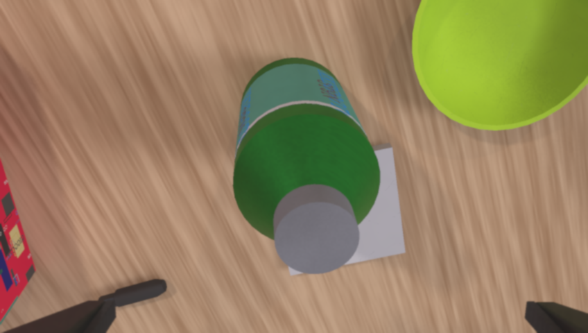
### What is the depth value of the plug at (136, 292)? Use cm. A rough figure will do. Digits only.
34

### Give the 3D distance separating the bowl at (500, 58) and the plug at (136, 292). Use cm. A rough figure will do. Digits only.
27

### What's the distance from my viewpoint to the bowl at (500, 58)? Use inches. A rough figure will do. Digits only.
11

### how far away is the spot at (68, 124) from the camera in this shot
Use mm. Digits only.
297

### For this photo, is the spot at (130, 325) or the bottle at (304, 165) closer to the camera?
bottle at (304, 165)

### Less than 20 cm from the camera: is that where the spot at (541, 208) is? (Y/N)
N

